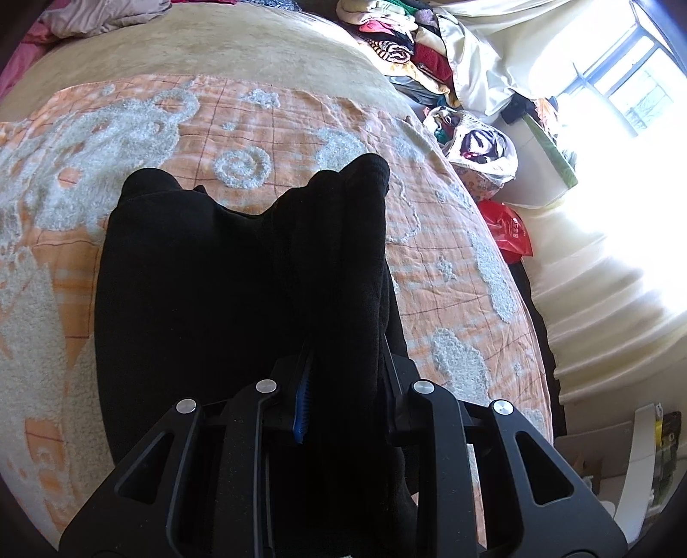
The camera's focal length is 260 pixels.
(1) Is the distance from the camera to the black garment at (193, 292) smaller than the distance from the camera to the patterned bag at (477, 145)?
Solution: yes
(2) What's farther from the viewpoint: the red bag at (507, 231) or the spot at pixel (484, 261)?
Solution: the red bag at (507, 231)
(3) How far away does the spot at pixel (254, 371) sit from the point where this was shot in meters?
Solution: 0.127 m
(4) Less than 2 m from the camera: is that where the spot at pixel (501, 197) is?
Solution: yes
